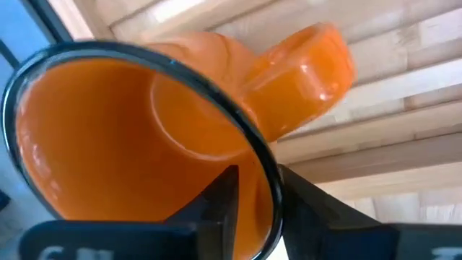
What's the along-axis gap between the gripper tips and the orange mug at pixel <144, 137>? About 0.021 meters
how to center the jaws on the orange mug at pixel <144, 137>? left or right, up or down, how much 0.058 meters to the left, then 0.010 meters up
